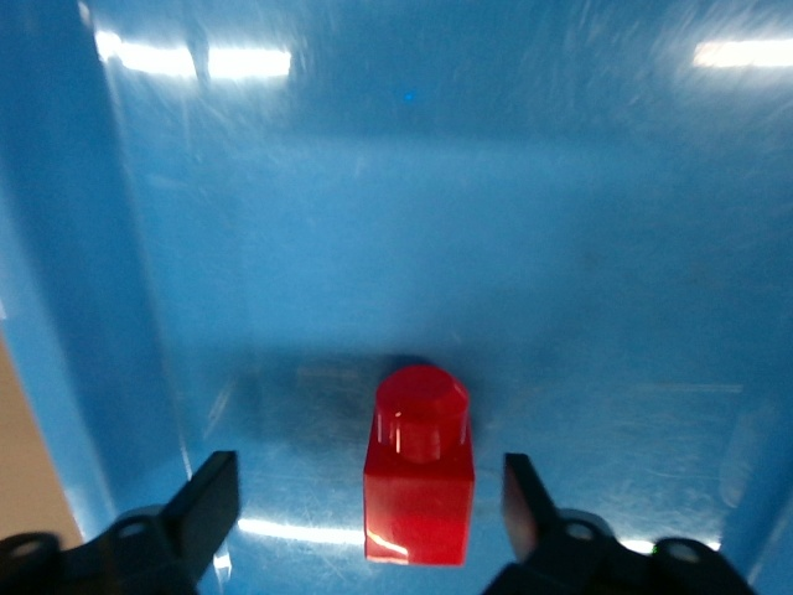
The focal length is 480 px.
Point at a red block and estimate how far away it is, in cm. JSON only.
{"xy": [419, 482], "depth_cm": 13.5}
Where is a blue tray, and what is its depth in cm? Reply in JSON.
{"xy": [372, 222], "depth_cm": 13.3}
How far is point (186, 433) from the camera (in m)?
0.170
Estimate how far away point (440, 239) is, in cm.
13.5
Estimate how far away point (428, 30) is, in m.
0.112
